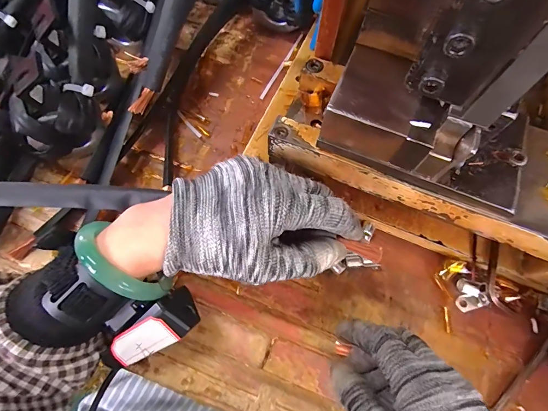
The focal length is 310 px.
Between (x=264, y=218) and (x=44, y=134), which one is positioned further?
(x=44, y=134)

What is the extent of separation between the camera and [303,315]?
0.853 ft

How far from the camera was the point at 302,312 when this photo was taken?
0.26 meters

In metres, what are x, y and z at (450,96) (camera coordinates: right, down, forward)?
(0.074, -0.046, 0.133)

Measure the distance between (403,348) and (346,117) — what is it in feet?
0.48

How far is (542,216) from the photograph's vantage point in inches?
8.19

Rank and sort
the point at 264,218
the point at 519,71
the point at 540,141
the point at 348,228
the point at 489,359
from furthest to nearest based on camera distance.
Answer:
the point at 489,359 > the point at 540,141 > the point at 348,228 > the point at 264,218 > the point at 519,71

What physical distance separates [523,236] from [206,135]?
278 mm

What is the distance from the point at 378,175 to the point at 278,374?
0.553 ft

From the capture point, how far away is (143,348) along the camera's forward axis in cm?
21.3

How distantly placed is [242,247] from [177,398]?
25.5cm

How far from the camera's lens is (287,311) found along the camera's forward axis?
0.26 metres

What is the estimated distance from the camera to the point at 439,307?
0.27m

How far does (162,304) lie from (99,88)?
0.24 m

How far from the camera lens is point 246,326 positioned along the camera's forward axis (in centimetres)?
25.7

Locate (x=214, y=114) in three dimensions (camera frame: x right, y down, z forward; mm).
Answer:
(-65, -99, 336)

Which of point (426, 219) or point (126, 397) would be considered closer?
point (426, 219)

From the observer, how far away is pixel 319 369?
0.25 meters

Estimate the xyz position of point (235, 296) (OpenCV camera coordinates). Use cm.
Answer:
(-3.3, 7.7, 26.6)

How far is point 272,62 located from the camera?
36.6 cm

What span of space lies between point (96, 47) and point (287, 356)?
0.32 m

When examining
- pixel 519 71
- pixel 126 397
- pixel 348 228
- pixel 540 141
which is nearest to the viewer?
pixel 519 71

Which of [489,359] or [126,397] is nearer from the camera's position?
[489,359]
